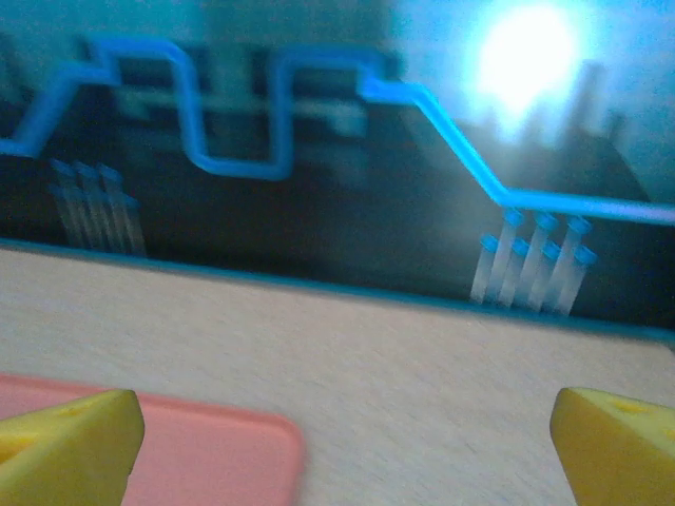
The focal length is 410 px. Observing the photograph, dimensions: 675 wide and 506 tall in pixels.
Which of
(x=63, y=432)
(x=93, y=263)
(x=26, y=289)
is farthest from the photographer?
(x=93, y=263)

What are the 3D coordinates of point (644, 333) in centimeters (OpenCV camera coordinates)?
(38.8, 9.7, 51.8)

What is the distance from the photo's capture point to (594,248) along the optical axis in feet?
1.604

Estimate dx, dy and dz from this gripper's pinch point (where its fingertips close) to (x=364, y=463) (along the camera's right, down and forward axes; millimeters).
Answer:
(20, 143, 260)

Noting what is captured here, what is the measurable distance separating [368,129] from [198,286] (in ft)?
1.000

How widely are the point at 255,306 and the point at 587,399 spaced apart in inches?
18.64

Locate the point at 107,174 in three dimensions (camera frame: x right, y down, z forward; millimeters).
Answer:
(-324, -116, 572)

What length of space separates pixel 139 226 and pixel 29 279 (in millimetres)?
159

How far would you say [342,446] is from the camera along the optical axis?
36.6 centimetres

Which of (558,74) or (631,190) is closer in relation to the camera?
(558,74)

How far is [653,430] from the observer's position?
6.9 centimetres

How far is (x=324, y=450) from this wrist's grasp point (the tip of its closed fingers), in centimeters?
30.2

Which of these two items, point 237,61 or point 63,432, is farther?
point 237,61

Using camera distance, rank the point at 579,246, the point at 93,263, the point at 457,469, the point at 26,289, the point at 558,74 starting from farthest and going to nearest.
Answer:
1. the point at 93,263
2. the point at 26,289
3. the point at 579,246
4. the point at 558,74
5. the point at 457,469

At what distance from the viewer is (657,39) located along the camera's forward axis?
37.8 centimetres

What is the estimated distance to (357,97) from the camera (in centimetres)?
45.7

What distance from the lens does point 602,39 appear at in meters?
0.386

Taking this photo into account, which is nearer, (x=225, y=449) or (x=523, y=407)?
(x=225, y=449)

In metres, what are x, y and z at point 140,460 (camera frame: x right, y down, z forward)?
(-0.167, 0.172, 0.345)

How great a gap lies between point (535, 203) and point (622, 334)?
0.208 m

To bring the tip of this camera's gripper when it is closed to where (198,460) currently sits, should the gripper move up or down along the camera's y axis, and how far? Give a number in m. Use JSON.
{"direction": "down", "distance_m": 0.137}

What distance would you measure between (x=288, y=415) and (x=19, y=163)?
543 millimetres

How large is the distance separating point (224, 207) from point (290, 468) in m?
0.348

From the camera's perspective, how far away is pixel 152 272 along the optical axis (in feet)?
1.919

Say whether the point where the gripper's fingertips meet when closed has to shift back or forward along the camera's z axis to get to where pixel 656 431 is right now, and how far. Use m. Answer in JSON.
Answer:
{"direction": "back", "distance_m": 0.024}

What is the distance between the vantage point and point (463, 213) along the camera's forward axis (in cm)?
50.1

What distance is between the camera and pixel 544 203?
475 millimetres
